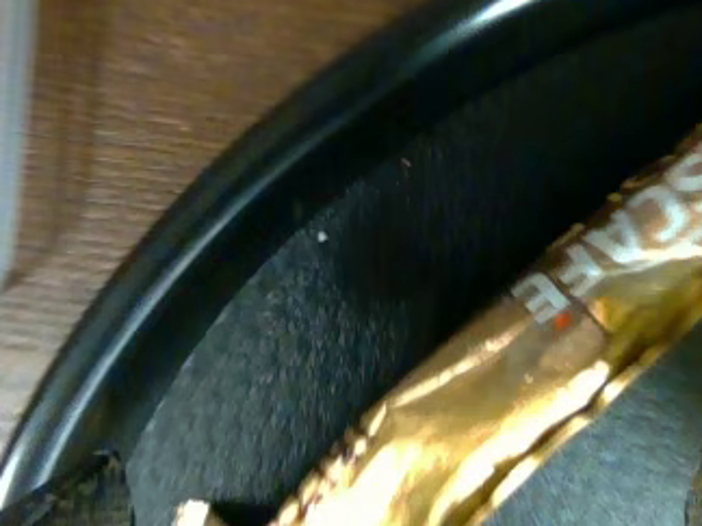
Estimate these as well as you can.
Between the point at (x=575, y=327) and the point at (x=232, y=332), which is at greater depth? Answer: The point at (x=232, y=332).
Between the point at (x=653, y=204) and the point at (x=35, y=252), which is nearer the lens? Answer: The point at (x=653, y=204).
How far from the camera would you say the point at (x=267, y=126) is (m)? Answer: 0.110 meters.
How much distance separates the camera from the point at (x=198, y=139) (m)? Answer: 0.132 meters.
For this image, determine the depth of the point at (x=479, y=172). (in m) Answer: 0.123 meters.
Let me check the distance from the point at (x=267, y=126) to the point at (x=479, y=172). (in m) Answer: 0.038 meters.
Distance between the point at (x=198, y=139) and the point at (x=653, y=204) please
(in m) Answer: 0.081 meters.
